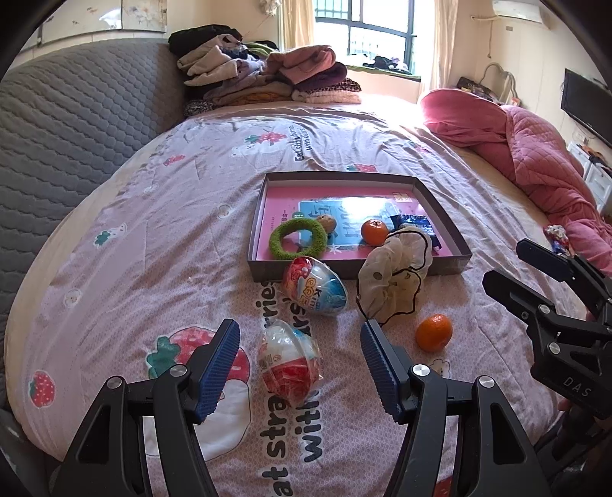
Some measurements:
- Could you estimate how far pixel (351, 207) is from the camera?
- Approximately 39 centimeters.
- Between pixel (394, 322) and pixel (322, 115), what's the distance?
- Approximately 81 centimeters.
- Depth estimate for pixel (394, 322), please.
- Approximately 23 centimeters.
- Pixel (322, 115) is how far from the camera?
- Approximately 76 centimeters.
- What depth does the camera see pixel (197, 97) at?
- Approximately 101 centimeters.
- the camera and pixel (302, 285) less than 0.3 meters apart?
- Yes.
